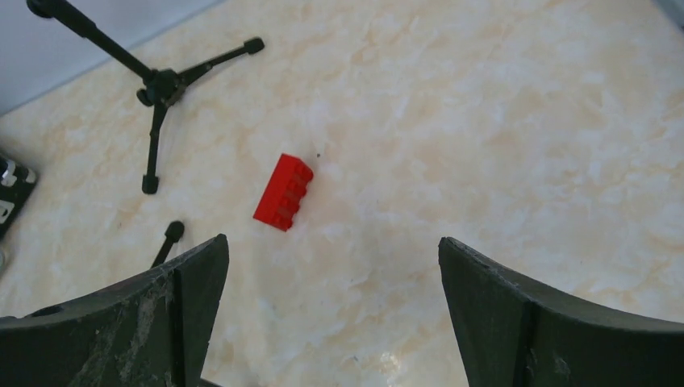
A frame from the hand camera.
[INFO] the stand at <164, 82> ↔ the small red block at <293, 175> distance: 20.7 centimetres
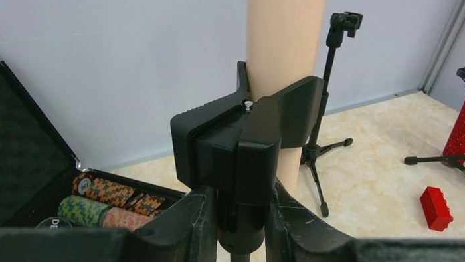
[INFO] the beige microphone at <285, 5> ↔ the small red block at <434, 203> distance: 46.1 centimetres
